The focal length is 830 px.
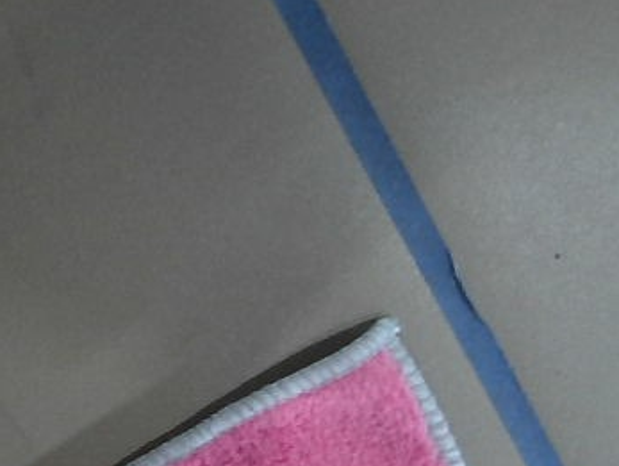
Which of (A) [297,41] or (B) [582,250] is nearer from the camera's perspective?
(A) [297,41]

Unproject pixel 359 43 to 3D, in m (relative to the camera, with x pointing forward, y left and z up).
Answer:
(0.222, -0.012, 0.048)

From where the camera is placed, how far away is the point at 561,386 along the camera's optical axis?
25.0 cm

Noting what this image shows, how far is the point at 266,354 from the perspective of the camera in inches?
8.51

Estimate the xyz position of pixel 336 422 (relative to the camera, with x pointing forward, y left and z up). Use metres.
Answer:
(0.220, -0.007, -0.050)

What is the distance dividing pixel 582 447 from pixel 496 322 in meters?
0.05

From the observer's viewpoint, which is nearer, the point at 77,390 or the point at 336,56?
the point at 77,390

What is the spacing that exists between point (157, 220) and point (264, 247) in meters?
0.03

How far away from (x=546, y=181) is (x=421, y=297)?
0.05 meters

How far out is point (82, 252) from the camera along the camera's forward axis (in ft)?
0.65

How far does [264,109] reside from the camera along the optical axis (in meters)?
0.21

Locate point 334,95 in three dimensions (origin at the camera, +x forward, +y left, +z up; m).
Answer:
(0.220, -0.006, 0.035)

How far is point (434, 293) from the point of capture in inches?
9.18

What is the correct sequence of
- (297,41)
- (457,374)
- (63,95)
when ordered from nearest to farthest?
1. (63,95)
2. (297,41)
3. (457,374)

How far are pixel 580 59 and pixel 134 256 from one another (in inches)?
5.37

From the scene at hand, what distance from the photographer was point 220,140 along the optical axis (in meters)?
0.21

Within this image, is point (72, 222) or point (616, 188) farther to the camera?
point (616, 188)

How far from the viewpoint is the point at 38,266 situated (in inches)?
7.63

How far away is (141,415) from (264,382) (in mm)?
34

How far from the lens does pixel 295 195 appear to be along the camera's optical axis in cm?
21.7

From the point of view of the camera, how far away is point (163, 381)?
0.21 meters

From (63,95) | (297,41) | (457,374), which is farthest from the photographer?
(457,374)
